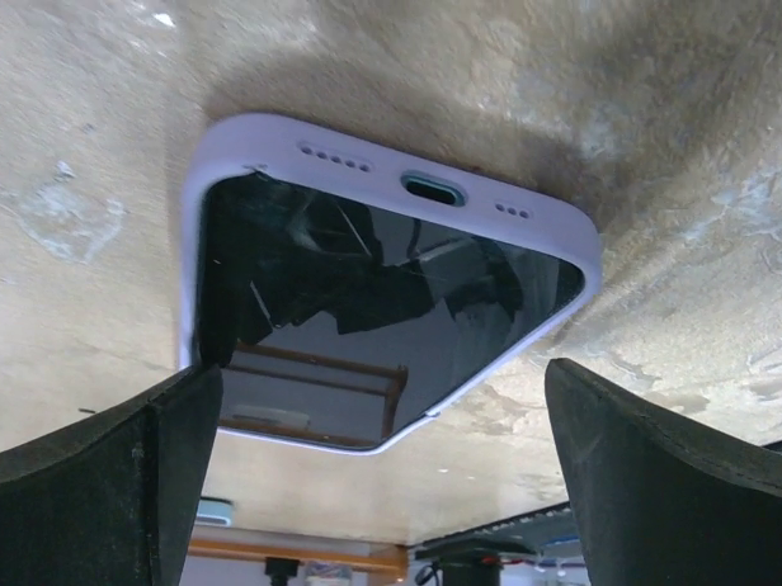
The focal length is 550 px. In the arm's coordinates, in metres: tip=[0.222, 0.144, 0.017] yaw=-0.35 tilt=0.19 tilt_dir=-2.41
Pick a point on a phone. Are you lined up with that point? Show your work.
Phone: at (385, 269)
Going straight down, the gripper lands at: (384, 365)
Offset right in the image ≈ 0.001 m
Offset up in the image ≈ 0.048 m
Image right, in the arm's axes = (cos(yaw), sin(yaw)) = (cos(-0.35), sin(-0.35)) = (0.939, -0.343)
Image up, in the arm's axes = (-sin(yaw), cos(yaw)) = (0.343, 0.939)
Move = offset right * image right + offset up * image up = 0.001 * (0.939, -0.343) + 0.048 * (0.343, 0.939) = (0.017, 0.045) m
Goal = tip + move = (0.222, 0.144) + (0.017, 0.045) = (0.239, 0.189) m
Distance to move = sqrt(0.017^2 + 0.045^2) = 0.048 m
Lined up (within 0.02 m)? 0.048 >= 0.02, so no
